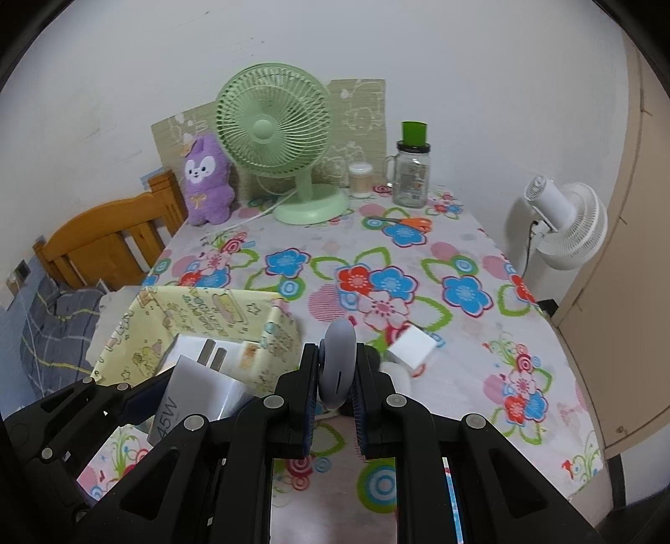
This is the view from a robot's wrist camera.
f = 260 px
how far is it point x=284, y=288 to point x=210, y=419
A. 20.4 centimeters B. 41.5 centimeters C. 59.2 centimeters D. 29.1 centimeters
D. 29.1 centimeters
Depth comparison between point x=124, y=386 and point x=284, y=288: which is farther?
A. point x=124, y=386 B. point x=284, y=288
B. point x=284, y=288
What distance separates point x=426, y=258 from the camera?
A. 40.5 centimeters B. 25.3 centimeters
A. 40.5 centimeters
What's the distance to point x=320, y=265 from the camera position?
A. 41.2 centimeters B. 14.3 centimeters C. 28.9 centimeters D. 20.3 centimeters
A. 41.2 centimeters
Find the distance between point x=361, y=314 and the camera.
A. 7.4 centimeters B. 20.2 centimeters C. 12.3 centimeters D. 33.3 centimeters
D. 33.3 centimeters
